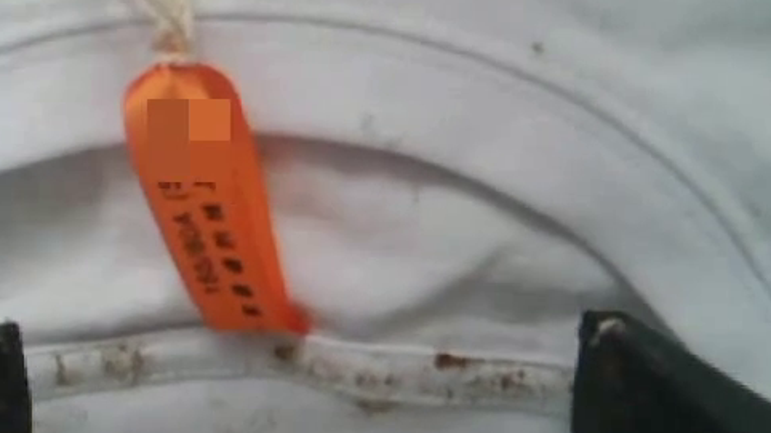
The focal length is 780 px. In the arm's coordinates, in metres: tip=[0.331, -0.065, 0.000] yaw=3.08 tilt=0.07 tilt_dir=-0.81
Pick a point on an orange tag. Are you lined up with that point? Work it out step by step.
Orange tag: at (205, 194)
Spot straight below the gripper: (303, 340)
Offset right in the image: about -0.013 m
Offset up in the image: about 0.029 m
Image right, in the arm's axes = (cos(yaw), sin(yaw)) = (cos(3.08), sin(3.08)) = (-0.998, 0.062)
Image up, in the arm's axes = (-sin(yaw), cos(yaw)) = (-0.062, -0.998)
Move = offset right * image right + offset up * image up = -0.013 * (-0.998, 0.062) + 0.029 * (-0.062, -0.998) = (0.011, -0.030) m
Target = tip + move = (0.331, -0.065) + (0.011, -0.030) = (0.342, -0.095) m
Distance to move = sqrt(0.011^2 + (-0.030)^2) = 0.032 m
Lined up (within 0.02 m)? 0.032 >= 0.02, so no
